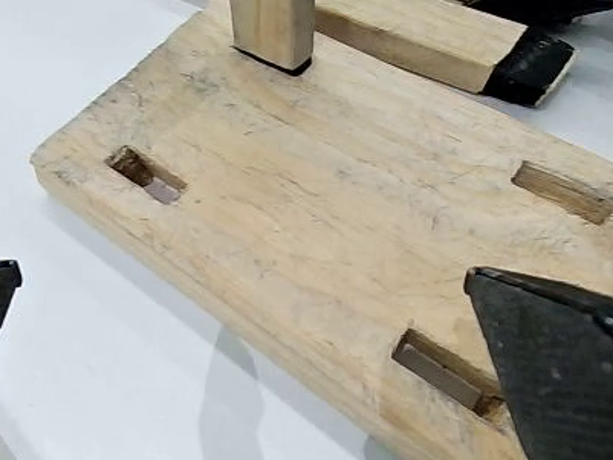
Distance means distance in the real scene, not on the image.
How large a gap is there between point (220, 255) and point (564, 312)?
0.384ft

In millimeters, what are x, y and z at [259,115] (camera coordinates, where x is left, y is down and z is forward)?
(21, -50, 204)

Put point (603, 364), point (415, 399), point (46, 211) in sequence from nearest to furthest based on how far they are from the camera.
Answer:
point (603, 364) < point (415, 399) < point (46, 211)

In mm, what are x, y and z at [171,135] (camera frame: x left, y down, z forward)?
(58, -41, 196)

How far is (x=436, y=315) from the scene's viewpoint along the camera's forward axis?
15.8cm

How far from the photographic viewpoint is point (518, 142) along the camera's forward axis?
19.8 cm

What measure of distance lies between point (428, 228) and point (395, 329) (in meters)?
0.04

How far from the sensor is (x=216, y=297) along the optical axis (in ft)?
0.53

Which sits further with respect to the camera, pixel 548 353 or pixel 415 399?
pixel 415 399

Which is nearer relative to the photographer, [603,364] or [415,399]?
[603,364]

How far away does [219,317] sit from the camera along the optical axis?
17.5cm

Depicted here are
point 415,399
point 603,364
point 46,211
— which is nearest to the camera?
point 603,364

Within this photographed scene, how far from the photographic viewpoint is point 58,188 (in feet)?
0.60

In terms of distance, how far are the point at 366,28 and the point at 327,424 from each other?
0.631 ft

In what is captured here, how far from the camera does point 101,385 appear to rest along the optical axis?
0.17m

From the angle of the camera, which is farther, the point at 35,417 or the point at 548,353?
the point at 35,417

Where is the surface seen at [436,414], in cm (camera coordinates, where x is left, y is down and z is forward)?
(-3.9, 5.6, 14.1)

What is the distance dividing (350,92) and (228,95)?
0.06 meters

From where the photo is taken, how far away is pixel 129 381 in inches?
6.61

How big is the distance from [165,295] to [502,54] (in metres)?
0.20

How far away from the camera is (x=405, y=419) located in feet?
0.46

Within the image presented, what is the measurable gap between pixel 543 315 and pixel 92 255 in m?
0.17

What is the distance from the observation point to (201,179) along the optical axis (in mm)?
185
